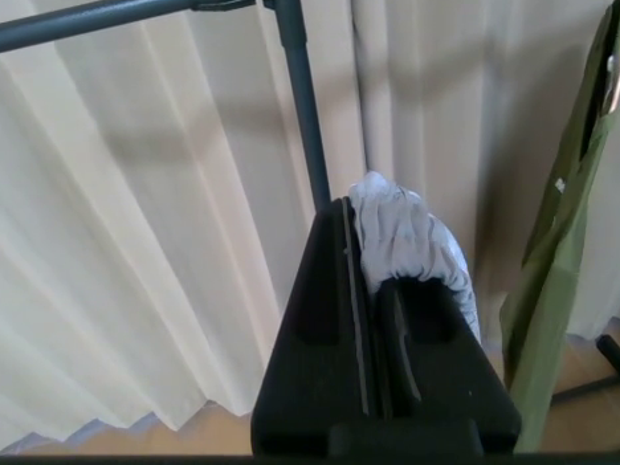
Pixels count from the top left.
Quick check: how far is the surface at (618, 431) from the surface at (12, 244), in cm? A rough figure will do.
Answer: I'd say 136 cm.
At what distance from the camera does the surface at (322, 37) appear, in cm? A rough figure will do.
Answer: Roughly 59 cm from the viewpoint.
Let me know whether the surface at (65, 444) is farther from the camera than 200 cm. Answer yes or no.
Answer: No.
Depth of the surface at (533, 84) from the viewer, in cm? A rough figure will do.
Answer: Its depth is about 71 cm.
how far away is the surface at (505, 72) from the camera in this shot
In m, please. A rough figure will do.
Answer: Roughly 0.68 m from the viewpoint.
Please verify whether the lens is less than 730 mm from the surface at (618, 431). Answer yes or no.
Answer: No.
